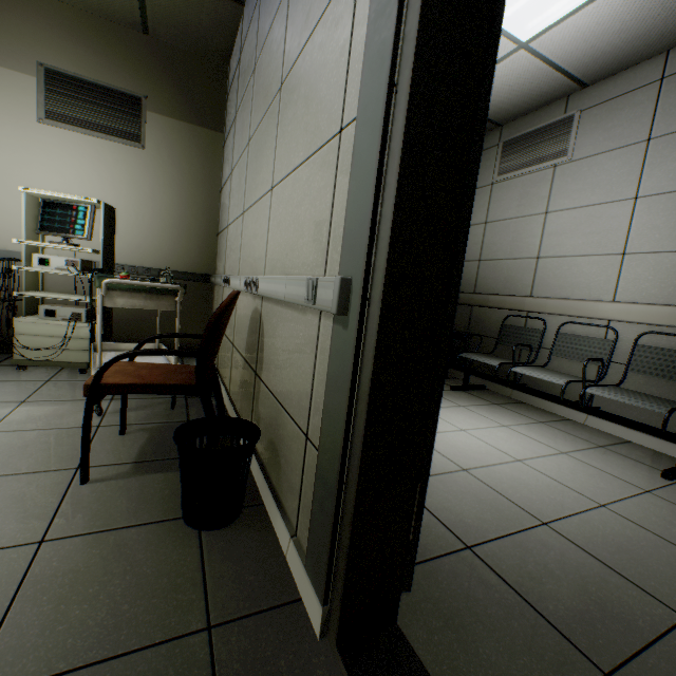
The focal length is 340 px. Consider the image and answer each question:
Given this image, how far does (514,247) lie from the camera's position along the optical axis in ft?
13.3

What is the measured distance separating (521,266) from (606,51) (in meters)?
1.95

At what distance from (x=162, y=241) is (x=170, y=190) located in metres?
0.56

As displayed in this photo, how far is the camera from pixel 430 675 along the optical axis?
0.87m

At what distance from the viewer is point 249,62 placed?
253 cm

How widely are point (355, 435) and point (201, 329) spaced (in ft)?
12.0

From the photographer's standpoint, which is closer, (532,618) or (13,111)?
(532,618)

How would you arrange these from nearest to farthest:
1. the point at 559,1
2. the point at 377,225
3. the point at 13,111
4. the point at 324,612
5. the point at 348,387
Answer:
the point at 377,225 → the point at 348,387 → the point at 324,612 → the point at 559,1 → the point at 13,111

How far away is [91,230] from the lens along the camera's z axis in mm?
2918

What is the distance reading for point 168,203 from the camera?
3729 mm

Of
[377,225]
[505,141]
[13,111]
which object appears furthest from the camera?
[505,141]

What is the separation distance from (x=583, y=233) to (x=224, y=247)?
11.7 feet

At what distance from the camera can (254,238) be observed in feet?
6.86

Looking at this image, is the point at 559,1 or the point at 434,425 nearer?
the point at 434,425

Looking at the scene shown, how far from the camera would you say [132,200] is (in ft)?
11.8

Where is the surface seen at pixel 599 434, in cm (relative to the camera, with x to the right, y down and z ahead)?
(232, 86, 301)

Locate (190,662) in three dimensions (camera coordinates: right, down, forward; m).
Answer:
(-0.37, 0.82, 0.86)

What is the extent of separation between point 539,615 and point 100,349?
2.53 m

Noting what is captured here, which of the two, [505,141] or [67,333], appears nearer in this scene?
[67,333]

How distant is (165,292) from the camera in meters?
2.26

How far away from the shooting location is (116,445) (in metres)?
1.86

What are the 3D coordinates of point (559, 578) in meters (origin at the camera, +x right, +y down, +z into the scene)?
(0.84, 0.91, 1.28)

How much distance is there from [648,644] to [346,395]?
125cm
